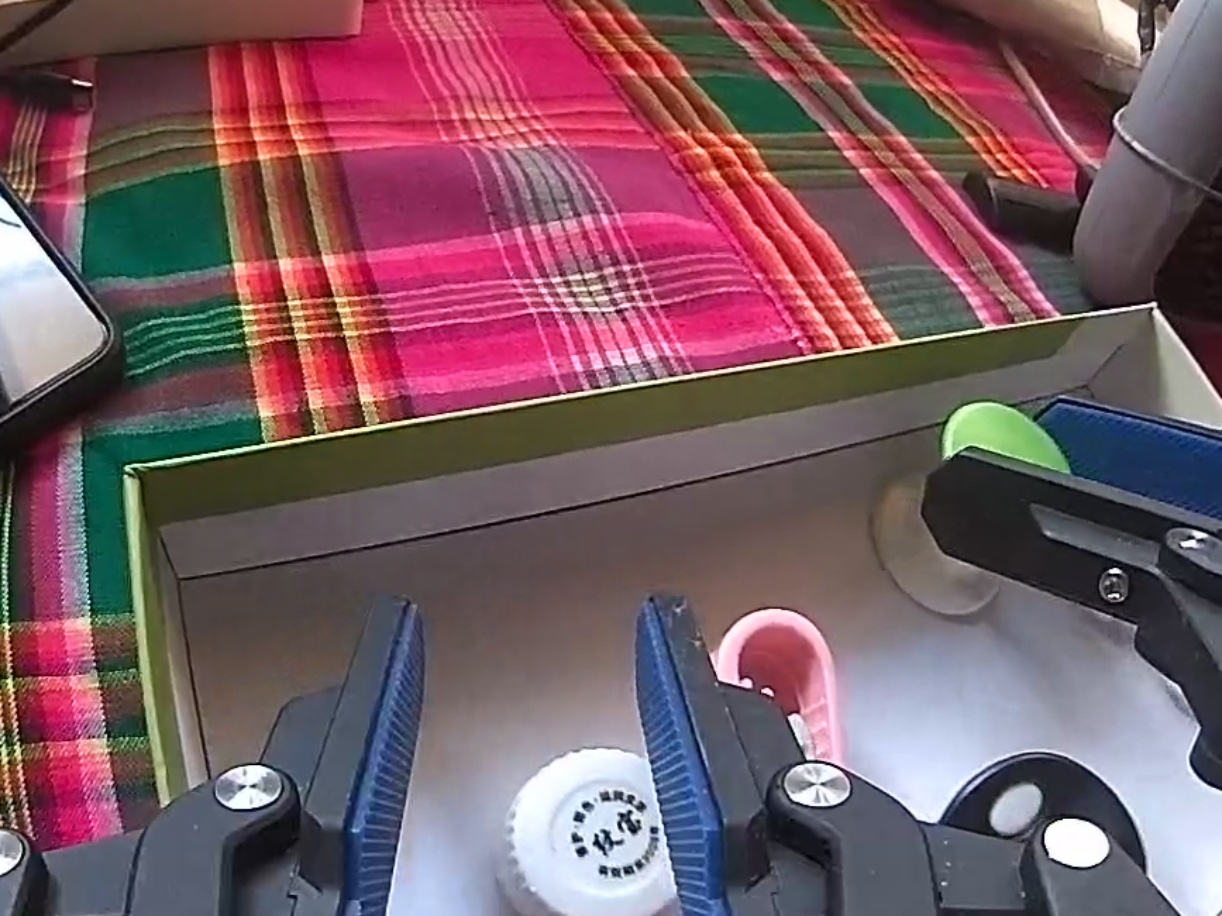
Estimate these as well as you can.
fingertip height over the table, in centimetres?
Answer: 1.5cm.
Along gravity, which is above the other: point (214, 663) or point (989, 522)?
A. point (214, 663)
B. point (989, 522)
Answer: B.
